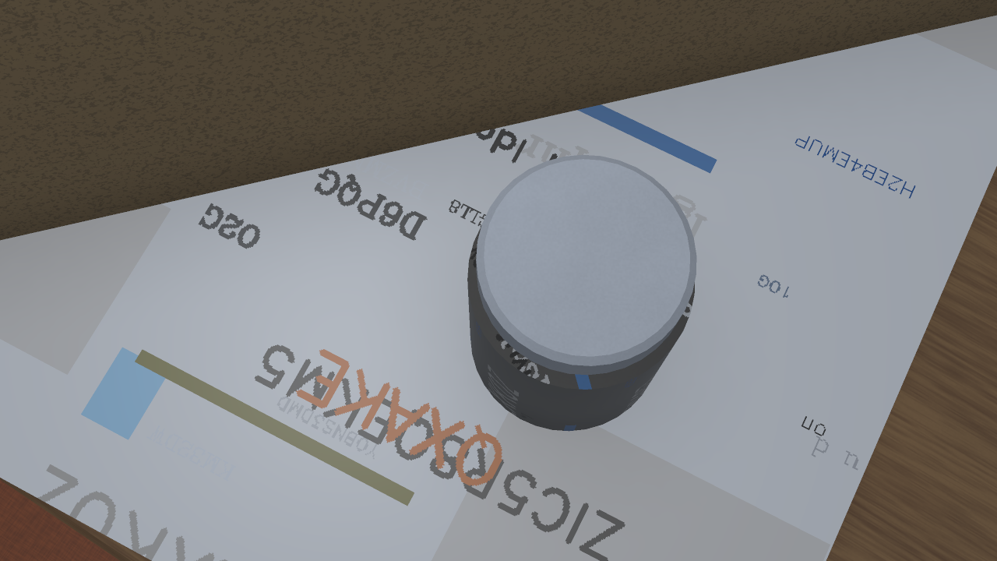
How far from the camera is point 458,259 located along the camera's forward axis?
16.46 inches

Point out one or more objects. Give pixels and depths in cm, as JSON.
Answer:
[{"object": "jar", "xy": [578, 290], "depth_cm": 31.7}]

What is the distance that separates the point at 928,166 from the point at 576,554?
0.18 metres

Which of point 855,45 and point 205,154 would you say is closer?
point 205,154

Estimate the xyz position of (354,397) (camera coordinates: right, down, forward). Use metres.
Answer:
(-0.047, 0.038, 0.405)

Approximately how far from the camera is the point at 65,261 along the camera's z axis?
16.40 inches

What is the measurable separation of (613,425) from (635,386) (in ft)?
0.18

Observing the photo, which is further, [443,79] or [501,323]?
[443,79]

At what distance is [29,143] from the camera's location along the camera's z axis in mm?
358

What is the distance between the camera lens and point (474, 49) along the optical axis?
0.37 meters

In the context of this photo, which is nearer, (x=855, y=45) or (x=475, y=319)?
(x=475, y=319)

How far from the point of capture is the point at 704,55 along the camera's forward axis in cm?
41.6

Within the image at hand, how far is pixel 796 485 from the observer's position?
1.307ft

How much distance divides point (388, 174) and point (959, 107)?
20.0cm

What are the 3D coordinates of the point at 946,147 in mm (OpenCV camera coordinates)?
(155, -46, 431)

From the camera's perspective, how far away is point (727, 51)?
1.367 feet

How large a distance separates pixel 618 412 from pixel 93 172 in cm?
17.9

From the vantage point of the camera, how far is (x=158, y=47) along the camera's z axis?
1.065ft
